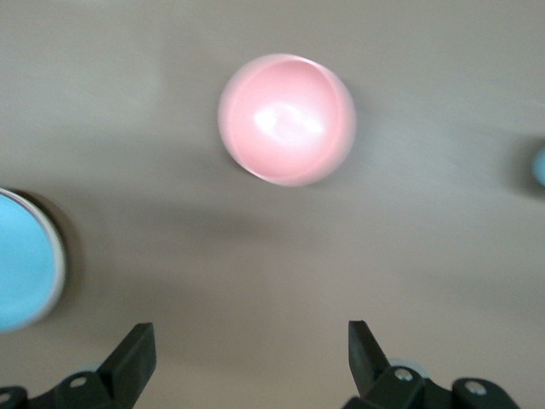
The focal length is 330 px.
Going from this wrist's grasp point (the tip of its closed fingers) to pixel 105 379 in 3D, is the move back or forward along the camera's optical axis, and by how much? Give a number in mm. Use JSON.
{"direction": "back", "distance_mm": 52}

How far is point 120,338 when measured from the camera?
488mm

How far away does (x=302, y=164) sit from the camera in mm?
392

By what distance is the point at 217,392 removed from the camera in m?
0.48

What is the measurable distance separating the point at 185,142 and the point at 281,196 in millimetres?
145

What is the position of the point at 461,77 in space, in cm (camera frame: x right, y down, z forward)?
(22.0, -15.1, 38.3)

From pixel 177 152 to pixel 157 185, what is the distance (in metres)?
0.05

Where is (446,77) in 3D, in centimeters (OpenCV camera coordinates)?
(20.3, -15.2, 38.5)

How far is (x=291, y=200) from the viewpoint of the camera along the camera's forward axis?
428 mm

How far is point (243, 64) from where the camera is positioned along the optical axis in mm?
408

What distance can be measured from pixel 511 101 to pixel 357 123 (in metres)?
0.18

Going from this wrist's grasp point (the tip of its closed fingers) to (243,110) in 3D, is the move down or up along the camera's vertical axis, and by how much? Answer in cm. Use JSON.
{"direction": "up", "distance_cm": 17.1}

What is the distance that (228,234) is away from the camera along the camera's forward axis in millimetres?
445

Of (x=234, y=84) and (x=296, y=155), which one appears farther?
(x=296, y=155)

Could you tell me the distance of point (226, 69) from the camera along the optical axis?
0.41 meters

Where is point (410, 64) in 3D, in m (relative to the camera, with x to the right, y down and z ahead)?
(0.161, -0.168, 0.387)

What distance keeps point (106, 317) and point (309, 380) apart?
310 mm

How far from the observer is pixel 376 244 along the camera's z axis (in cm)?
42.3

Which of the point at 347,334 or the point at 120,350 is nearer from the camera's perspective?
the point at 120,350

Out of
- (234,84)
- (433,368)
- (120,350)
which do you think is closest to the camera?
(120,350)

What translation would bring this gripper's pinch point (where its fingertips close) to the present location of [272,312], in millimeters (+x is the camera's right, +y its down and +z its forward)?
(8, 87, 290)

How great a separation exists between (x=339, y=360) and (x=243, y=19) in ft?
1.51

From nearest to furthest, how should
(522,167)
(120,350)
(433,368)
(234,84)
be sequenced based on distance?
(120,350) < (234,84) < (522,167) < (433,368)

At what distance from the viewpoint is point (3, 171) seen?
467 mm

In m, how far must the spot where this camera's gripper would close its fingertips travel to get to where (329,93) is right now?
0.28

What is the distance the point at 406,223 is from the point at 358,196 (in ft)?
0.23

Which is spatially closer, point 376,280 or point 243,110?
point 243,110
